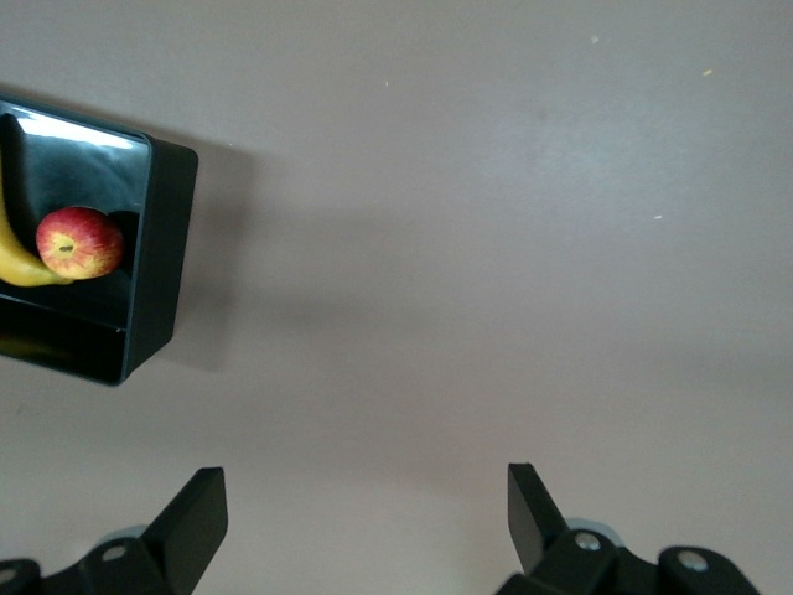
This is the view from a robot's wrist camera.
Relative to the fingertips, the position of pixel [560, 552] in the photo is lower.
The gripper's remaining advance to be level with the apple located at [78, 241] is 0.314m.
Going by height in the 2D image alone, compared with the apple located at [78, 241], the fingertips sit lower.
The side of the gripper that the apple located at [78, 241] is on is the left.
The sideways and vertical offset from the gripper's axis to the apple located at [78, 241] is 0.299m to the left and 0.081m up.
